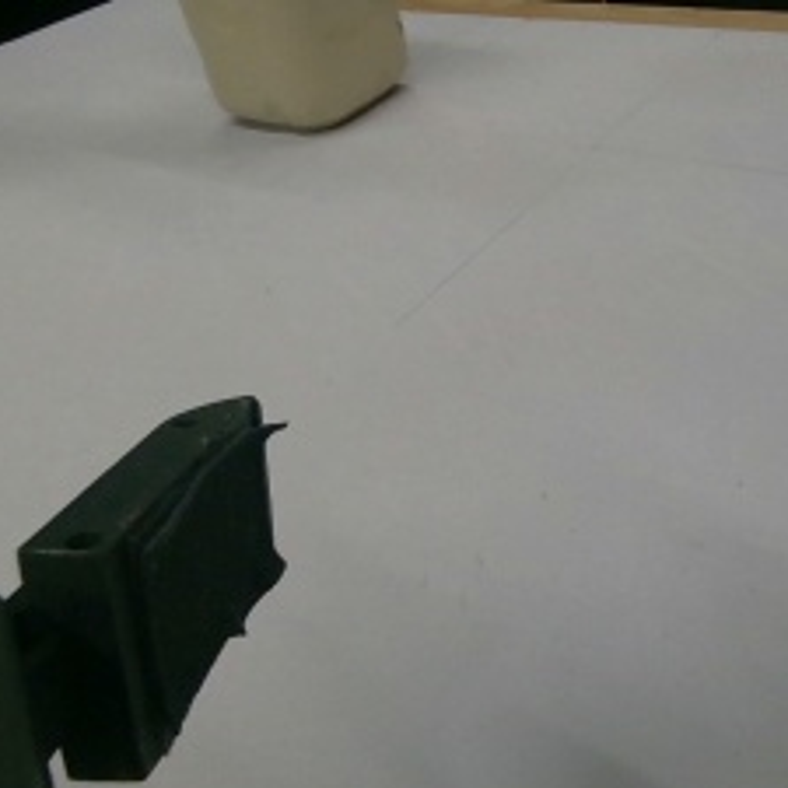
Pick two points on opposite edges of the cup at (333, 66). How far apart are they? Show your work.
Actual span ≈ 9.4 cm
Endpoints: (204, 66), (404, 66)
Span in the image = 404 - 204 = 200 px
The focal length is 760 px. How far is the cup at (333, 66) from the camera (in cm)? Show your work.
Depth = focal length * actual span / span in the image = 760 * 9.4 / 200 = 35.7 cm
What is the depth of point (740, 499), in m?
0.173
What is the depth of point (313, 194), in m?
0.314
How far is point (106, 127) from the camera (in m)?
0.404
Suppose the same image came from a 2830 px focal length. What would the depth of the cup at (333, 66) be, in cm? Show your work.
Depth = focal length * actual span / span in the image = 2830 * 9.4 / 200 = 133.0 cm
